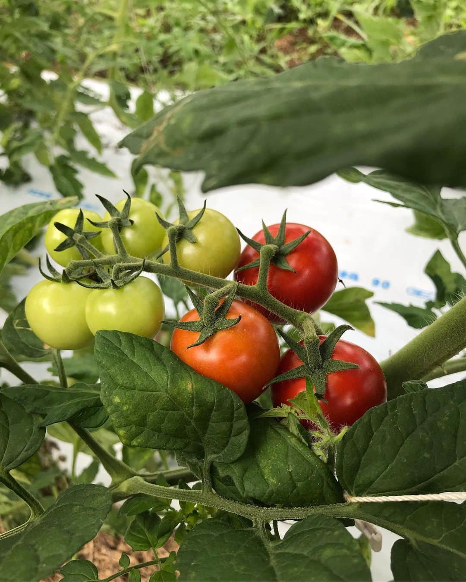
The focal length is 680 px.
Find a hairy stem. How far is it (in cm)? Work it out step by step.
Location: (221, 501)
Opposite edges: (116, 487), (338, 511)
Apparent span = sqrt((338 - 116)**2 + (511 - 487)**2) = 223 px
Actual span ~ 11.3 cm
Distance = focal length * actual span / apparent span = 680 * 11.3 / 223 = 34.5 cm
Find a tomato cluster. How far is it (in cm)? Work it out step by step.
Location: (229, 344)
Opposite edges: (51, 256), (377, 364)
Apparent span = sqrt((377 - 51)**2 + (364 - 256)**2) = 343 px
Actual span ~ 19.0 cm
Distance = focal length * actual span / apparent span = 680 * 19.0 / 343 = 37.7 cm
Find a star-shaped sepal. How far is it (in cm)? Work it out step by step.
Location: (314, 363)
Opposite edges: (269, 383), (351, 328)
Apparent span = sqrt((351 - 269)**2 + (383 - 328)**2) = 99 px
Actual span ~ 5.0 cm
Distance = focal length * actual span / apparent span = 680 * 5.0 / 99 = 34.3 cm
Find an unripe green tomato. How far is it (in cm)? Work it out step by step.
Location: (127, 308)
Opposite edges: (85, 312), (163, 305)
Apparent span = sqrt((163 - 85)**2 + (312 - 305)**2) = 78 px
Actual span ~ 4.2 cm
Distance = focal length * actual span / apparent span = 680 * 4.2 / 78 = 36.6 cm
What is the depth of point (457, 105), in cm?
19.7
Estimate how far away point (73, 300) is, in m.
0.383
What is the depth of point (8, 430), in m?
0.361
